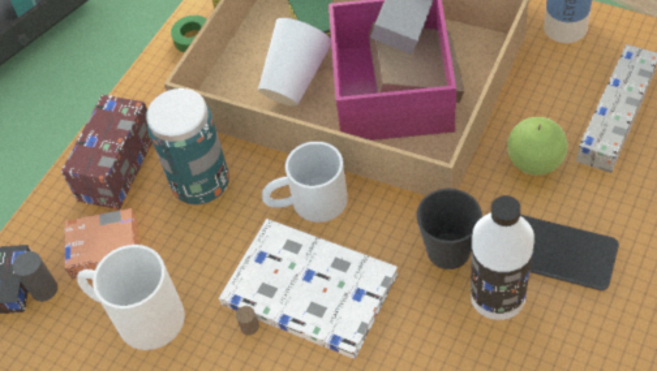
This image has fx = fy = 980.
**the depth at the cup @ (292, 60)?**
about 1291 mm

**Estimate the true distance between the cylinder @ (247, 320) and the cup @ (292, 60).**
about 363 mm

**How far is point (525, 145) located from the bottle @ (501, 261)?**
about 221 mm

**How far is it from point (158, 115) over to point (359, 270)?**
about 301 mm

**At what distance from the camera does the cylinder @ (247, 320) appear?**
about 1126 mm

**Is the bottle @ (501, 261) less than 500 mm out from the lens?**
no

